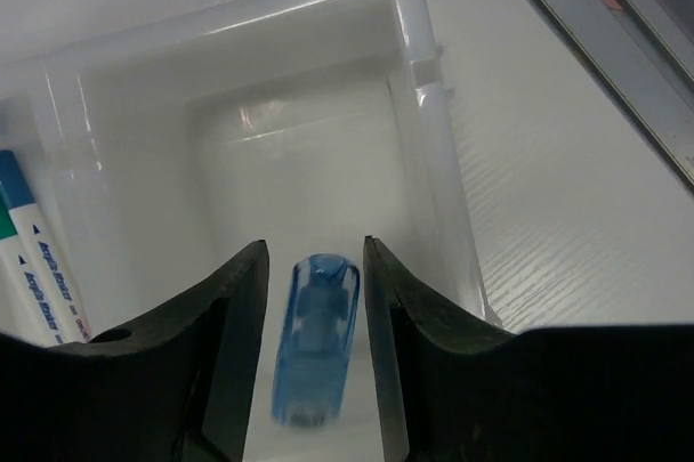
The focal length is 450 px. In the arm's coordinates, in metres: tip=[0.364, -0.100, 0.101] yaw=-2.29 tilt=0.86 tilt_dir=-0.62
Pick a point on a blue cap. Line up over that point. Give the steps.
Blue cap: at (2, 162)
Going straight down, the gripper lands at: (335, 229)
Offset right in the image ≈ -0.159 m
Offset up in the image ≈ 0.034 m
Image right, in the arm's axes = (cos(yaw), sin(yaw)) = (cos(-2.29), sin(-2.29)) = (-0.659, -0.752)
Image up, in the arm's axes = (-sin(yaw), cos(yaw)) = (0.752, -0.659)
Move = offset right · image right + offset up · image up = -0.159 · (-0.659, -0.752) + 0.034 · (0.752, -0.659) = (0.130, 0.097) m
Target = tip + move = (0.364, -0.100) + (0.130, 0.097) = (0.494, -0.003) m
Length of the move = √(0.130² + 0.097²) = 0.162 m
Lined up before the move (within 0.02 m)? 0.162 ≥ 0.02, so no
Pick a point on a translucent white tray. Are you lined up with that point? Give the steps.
Translucent white tray: at (279, 116)
Going straight down, the gripper lands at: (335, 229)
Offset right in the image ≈ -0.026 m
Offset up in the image ≈ 0.053 m
Image right, in the arm's axes = (cos(yaw), sin(yaw)) = (cos(-2.29), sin(-2.29)) = (-0.659, -0.752)
Image up, in the arm's axes = (-sin(yaw), cos(yaw)) = (0.752, -0.659)
Move = offset right · image right + offset up · image up = -0.026 · (-0.659, -0.752) + 0.053 · (0.752, -0.659) = (0.057, -0.015) m
Target = tip + move = (0.364, -0.100) + (0.057, -0.015) = (0.421, -0.115) m
Length of the move = √(0.057² + (-0.015)²) = 0.059 m
Lined up (within 0.02 m)? 0.059 ≥ 0.02, so no
